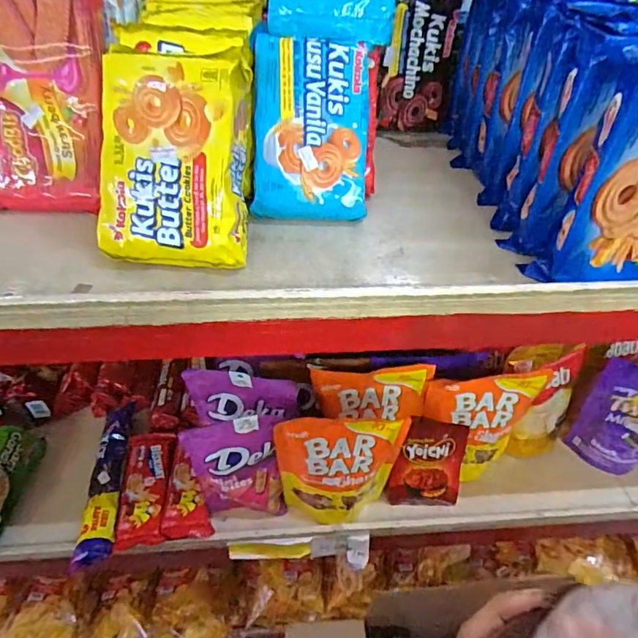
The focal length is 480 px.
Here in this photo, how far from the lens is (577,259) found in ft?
1.252

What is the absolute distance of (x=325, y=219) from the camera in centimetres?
45.3

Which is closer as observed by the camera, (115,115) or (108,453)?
(115,115)

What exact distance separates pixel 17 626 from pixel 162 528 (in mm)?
397

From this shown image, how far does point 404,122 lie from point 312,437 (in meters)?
0.416

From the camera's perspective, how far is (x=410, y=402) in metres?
0.629

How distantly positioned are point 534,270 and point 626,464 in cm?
48.6

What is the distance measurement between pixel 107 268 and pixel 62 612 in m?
0.692

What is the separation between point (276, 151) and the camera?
435 millimetres

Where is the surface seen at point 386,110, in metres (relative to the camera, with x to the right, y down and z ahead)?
(0.087, -0.266, 0.610)

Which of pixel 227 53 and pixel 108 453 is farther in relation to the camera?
pixel 108 453

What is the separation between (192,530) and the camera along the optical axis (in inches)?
24.07

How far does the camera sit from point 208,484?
24.10 inches

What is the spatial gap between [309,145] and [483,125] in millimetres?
216

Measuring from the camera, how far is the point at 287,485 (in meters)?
0.625

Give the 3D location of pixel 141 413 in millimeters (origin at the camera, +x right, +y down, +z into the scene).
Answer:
(-284, 152, 763)

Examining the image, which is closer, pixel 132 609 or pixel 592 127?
pixel 592 127

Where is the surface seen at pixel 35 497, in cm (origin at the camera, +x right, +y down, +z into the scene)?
(-39.8, 25.0, 66.9)

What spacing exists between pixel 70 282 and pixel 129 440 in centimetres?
38.3

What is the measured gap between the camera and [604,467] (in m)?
0.739

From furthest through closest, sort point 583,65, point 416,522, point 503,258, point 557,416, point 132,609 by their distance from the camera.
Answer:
point 132,609 > point 557,416 > point 416,522 > point 503,258 > point 583,65

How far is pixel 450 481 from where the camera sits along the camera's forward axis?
65.3cm

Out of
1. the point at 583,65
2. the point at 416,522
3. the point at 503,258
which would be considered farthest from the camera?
the point at 416,522
